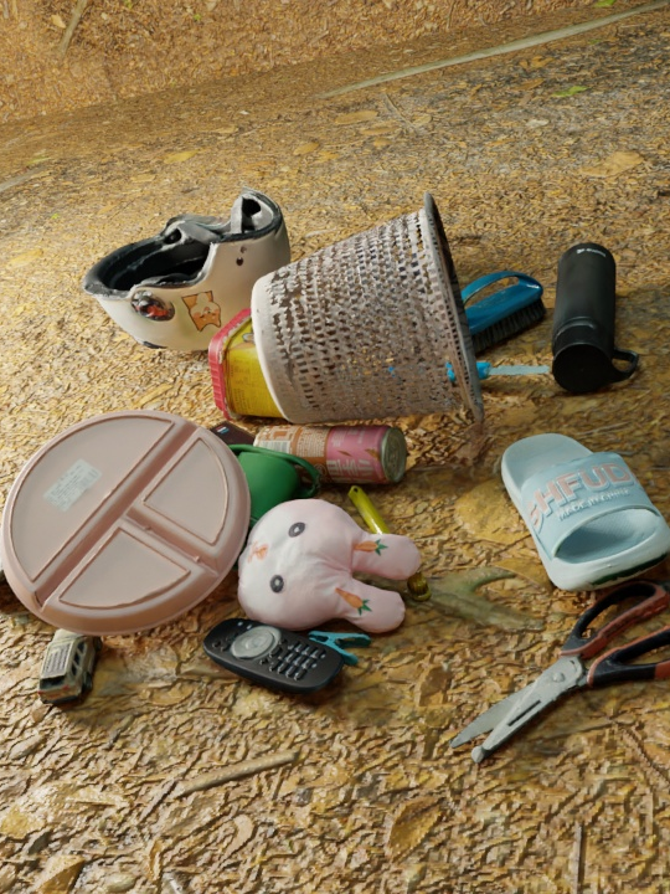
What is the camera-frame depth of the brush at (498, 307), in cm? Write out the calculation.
Edges: (467, 323), (541, 285)
Physical size across the line of sight ~ 9.6 cm
Apparent size = sqrt((541 - 467)**2 + (323 - 285)**2) = 83 px
Focal length ~ 1140 px
Depth = focal length * physical size / apparent size = 1140 * 9.6 / 83 = 131.9 cm
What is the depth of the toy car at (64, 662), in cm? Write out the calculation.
Edges: (76, 633), (59, 704)
Physical size across the line of sight ~ 6.2 cm
Apparent size = sqrt((76 - 59)**2 + (704 - 633)**2) = 73 px
Depth = focal length * physical size / apparent size = 1140 * 6.2 / 73 = 96.8 cm
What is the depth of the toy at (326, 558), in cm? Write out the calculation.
Edges: (237, 563), (421, 562)
Physical size across the line of sight ~ 15.4 cm
Apparent size = sqrt((421 - 237)**2 + (563 - 562)**2) = 184 px
Depth = focal length * physical size / apparent size = 1140 * 15.4 / 184 = 95.4 cm
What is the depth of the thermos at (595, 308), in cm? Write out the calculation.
Edges: (593, 242), (592, 392)
Physical size across the line of sight ~ 16.3 cm
Apparent size = sqrt((593 - 592)**2 + (392 - 242)**2) = 150 px
Depth = focal length * physical size / apparent size = 1140 * 16.3 / 150 = 123.9 cm
